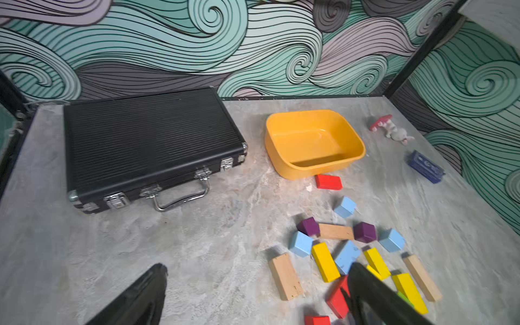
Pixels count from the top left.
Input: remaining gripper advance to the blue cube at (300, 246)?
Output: 16.9 centimetres
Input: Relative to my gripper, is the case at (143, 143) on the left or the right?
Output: left
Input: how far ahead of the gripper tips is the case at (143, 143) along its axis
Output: 25.2 centimetres
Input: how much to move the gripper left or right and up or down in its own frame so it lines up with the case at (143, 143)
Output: 20.7 centimetres to the left and 2.9 centimetres down
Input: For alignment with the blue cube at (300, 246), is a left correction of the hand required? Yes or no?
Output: no
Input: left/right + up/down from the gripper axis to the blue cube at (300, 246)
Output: 7.9 centimetres to the right and 18.2 centimetres down
